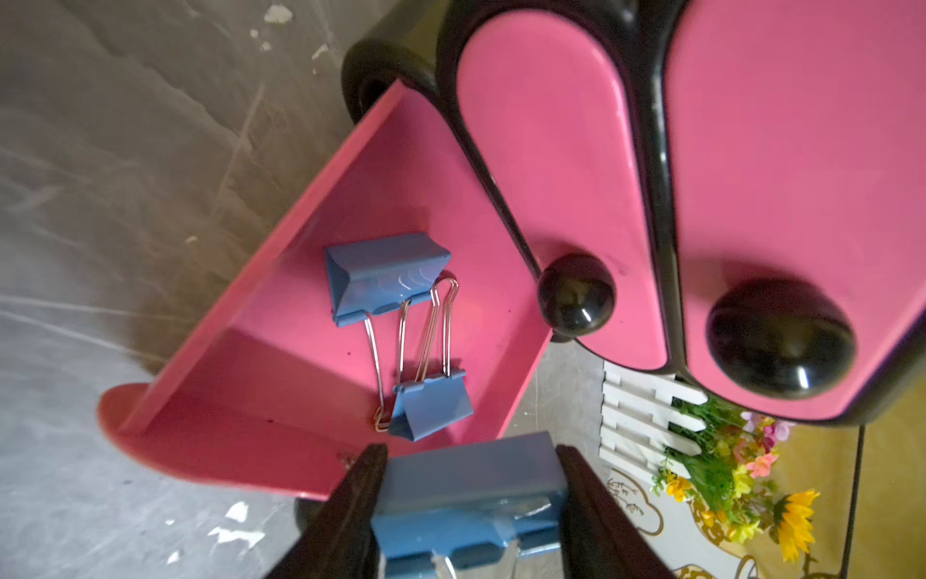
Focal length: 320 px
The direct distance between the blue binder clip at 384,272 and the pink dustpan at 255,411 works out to 7 cm.
